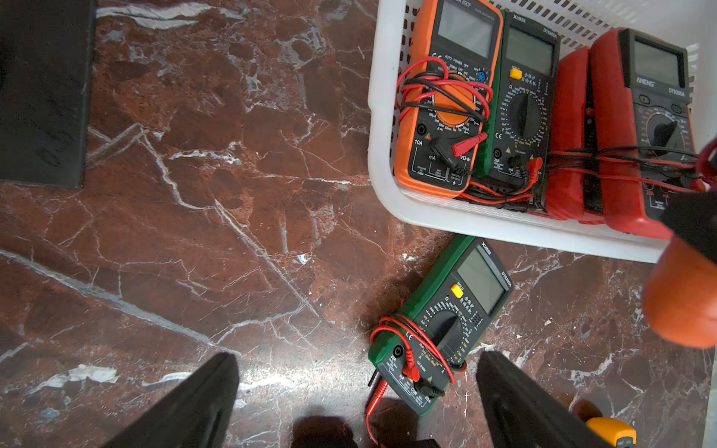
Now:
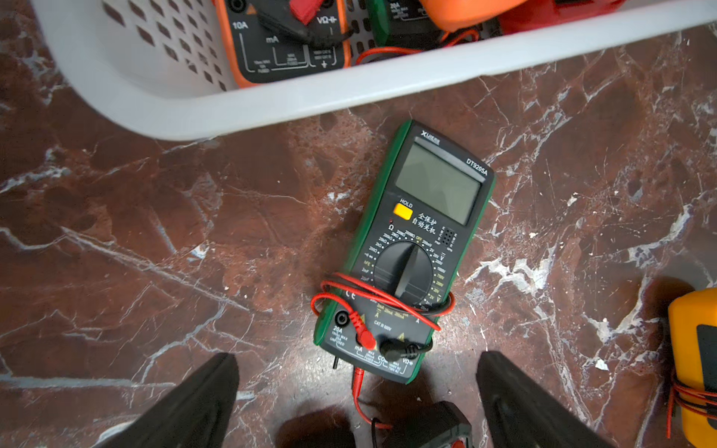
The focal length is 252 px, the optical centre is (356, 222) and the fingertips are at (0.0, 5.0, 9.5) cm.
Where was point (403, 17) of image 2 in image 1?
[499, 169]
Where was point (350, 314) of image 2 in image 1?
[406, 350]
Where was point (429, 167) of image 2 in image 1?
[479, 267]
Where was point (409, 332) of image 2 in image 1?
[435, 378]
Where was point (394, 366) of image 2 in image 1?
[418, 399]
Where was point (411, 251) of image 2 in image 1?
[454, 320]
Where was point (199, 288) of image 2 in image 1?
[291, 285]
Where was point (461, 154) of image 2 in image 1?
[499, 266]
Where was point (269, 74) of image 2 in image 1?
[422, 176]
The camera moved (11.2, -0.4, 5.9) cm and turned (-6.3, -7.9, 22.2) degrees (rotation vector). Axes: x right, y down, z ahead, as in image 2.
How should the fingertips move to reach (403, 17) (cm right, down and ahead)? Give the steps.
Match in image 1: (499, 169)
Lens distortion: small
Without the rotation = (499, 169) rotated by (6.3, 7.9, -22.2) degrees = (514, 69)
Parallax in x = 514 - 403 = 111 px
Pixels from centre = 514 - 356 = 158 px
Depth = (focal length * move right - pixels from centre * move ahead) / parallax = (252 * 11.2 - 158 * 5.9) / 111 = (2822.4 - 932.2) / 111 = 1890.2 / 111 = 17.0 cm
Right of the camera ~ 3.1 cm
Down from the camera ~ -13.0 cm
Offset = (right, down, depth) - fingertips = (3.1, -13.0, 17.0) - (0.0, 5.0, 9.5) = (3.1, -18.0, 7.5) cm
Is that point where the fingertips would close? no
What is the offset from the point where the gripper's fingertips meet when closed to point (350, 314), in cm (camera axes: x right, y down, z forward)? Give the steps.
Match in image 1: (406, 350)
Lens distortion: small
Without the rotation = (406, 350) rotated by (6.3, 7.9, -22.2) degrees = (480, 288)
Parallax in x = 480 - 350 = 130 px
Pixels from centre = 480 - 356 = 124 px
Depth = (focal length * move right - pixels from centre * move ahead) / parallax = (252 * 11.2 - 124 * 5.9) / 130 = (2822.4 - 731.6) / 130 = 2090.8 / 130 = 16.1 cm
Right of the camera ~ -0.4 cm
Down from the camera ~ 5.5 cm
Offset = (right, down, depth) - fingertips = (-0.4, 5.5, 16.1) - (0.0, 5.0, 9.5) = (-0.4, 0.5, 6.6) cm
Is that point where the fingertips would close? no
